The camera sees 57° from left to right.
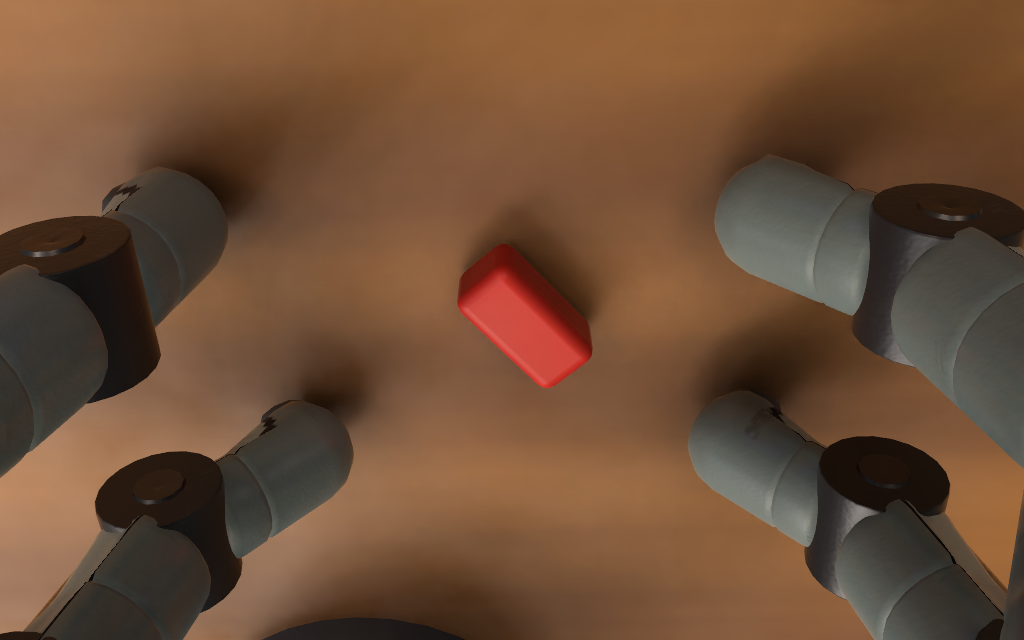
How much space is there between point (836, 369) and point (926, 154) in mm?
35

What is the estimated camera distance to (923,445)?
0.503 ft

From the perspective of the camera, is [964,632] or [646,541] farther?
[646,541]

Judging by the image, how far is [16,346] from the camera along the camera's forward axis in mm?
90

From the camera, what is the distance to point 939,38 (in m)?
0.121

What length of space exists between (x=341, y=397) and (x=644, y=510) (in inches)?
2.15

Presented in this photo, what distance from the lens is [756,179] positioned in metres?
0.118

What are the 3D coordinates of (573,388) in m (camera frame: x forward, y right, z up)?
(0.148, 0.010, -0.011)

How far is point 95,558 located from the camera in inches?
4.54

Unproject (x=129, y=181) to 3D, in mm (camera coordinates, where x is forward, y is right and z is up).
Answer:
(123, -50, 18)

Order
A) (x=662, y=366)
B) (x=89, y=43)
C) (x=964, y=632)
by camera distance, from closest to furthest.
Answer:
(x=964, y=632) → (x=89, y=43) → (x=662, y=366)

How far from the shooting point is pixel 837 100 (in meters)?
0.125

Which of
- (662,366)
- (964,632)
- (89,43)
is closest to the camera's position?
(964,632)

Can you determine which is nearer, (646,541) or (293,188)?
(293,188)

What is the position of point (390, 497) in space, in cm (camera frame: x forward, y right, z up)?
(15.9, -2.0, -3.0)

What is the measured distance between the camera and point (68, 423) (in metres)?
0.152

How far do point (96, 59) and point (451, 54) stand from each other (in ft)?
0.151

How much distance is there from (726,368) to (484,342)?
0.124 feet

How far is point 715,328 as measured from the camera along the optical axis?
0.468 feet

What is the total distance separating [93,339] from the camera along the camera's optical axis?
0.322 ft

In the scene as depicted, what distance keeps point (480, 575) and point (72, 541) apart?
71mm

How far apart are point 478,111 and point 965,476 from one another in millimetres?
101

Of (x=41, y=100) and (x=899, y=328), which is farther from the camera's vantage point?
(x=41, y=100)
